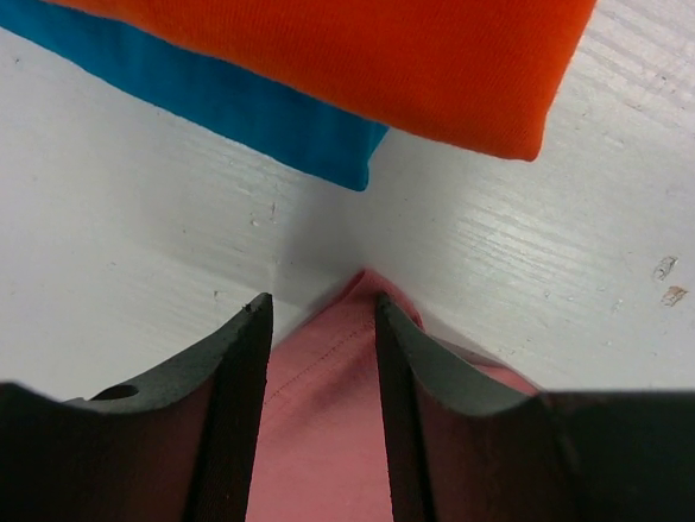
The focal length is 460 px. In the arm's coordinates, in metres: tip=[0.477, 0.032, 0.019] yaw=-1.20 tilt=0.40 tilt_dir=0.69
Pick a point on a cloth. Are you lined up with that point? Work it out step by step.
Cloth: at (320, 470)
Going straight down, the gripper lands at: (324, 309)
Error right in the picture ≈ -0.003 m
Error up in the picture ≈ -0.086 m
Picture right, in the arm's axes = (cos(yaw), sin(yaw)) = (cos(-1.20), sin(-1.20)) = (0.362, -0.932)
Picture up, in the arm's axes = (-sin(yaw), cos(yaw)) = (0.932, 0.362)
Move = error right × picture right + error up × picture up = -0.003 × (0.362, -0.932) + (-0.086) × (0.932, 0.362) = (-0.081, -0.028) m
Goal = tip + move = (0.477, 0.032) + (-0.081, -0.028) = (0.396, 0.004) m
Length of the move = √((-0.081)² + (-0.028)²) = 0.086 m
Lined up (within 0.02 m)? 0.086 ≥ 0.02, so no
